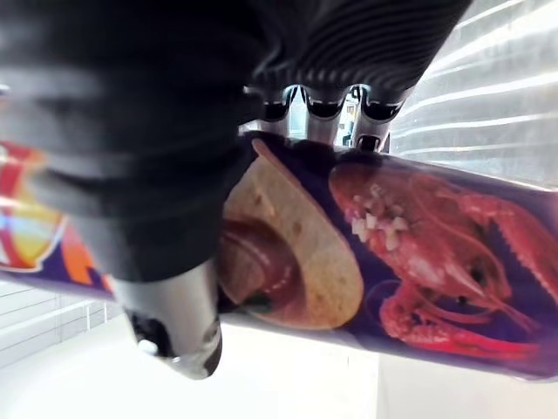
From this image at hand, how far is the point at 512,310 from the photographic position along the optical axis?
83 mm

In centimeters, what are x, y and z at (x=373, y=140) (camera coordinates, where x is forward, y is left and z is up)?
(12.9, -4.9, 3.8)

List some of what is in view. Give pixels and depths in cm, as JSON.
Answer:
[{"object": "can", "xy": [418, 254], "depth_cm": 8.5}]

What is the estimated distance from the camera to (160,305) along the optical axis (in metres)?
0.07

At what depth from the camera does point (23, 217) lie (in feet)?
0.27

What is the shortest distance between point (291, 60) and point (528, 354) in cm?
11.6

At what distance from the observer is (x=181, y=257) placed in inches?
2.39

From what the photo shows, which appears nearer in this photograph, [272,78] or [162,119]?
[162,119]

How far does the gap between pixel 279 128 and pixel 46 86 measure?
87mm

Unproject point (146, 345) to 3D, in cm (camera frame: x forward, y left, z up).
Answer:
(7.1, 3.4, -3.4)

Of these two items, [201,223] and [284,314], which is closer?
[201,223]

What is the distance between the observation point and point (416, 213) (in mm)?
87

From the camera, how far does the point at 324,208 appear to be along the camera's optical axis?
3.44 inches

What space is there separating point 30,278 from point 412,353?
128 millimetres

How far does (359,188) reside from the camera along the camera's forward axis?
0.09m

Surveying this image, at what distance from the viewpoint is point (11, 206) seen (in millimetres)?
80

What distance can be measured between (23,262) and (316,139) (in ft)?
0.40

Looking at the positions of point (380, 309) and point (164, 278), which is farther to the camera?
point (380, 309)
